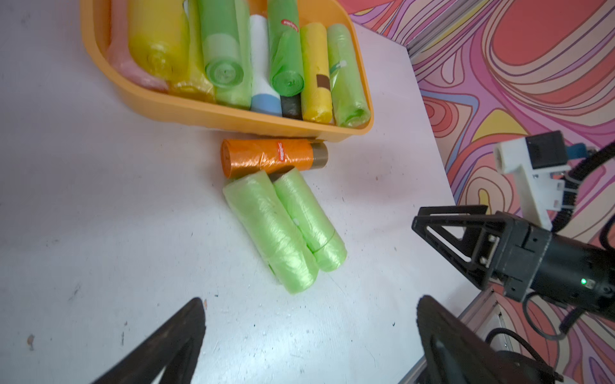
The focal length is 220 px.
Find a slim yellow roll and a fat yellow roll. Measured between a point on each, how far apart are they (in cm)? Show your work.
Slim yellow roll: at (317, 106), depth ≈ 28.4 cm
Fat yellow roll: at (193, 85), depth ≈ 22.4 cm
Gap in the image plane ≈ 13.2 cm
Depth gap = 28.4 - 22.4 = 6.0 cm
Total distance = sqrt(gap in the image plane^2 + depth gap^2) = sqrt(13.2^2 + 6.0^2) = 14.5 cm
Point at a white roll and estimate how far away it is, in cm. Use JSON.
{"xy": [266, 98], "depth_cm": 28.3}
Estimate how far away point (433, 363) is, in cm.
8.2
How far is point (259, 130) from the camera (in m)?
0.276
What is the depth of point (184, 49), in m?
0.200
